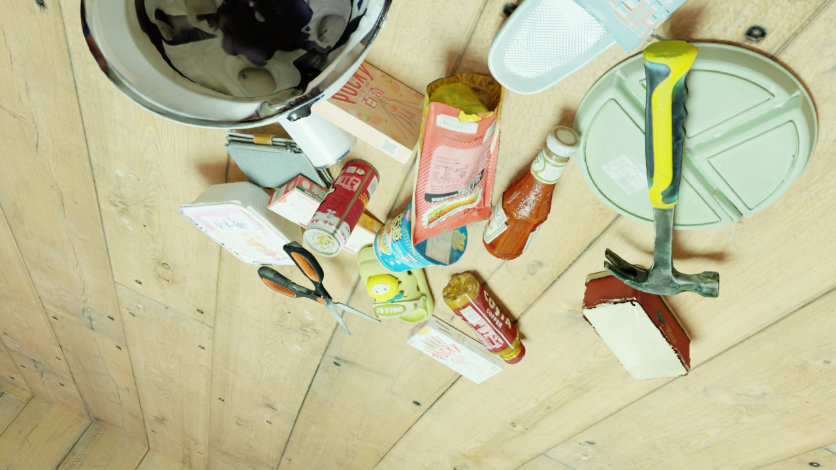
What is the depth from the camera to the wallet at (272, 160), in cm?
82.7
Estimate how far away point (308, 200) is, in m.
0.848
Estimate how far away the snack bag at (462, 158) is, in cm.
68.4
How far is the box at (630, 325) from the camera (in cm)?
80.4
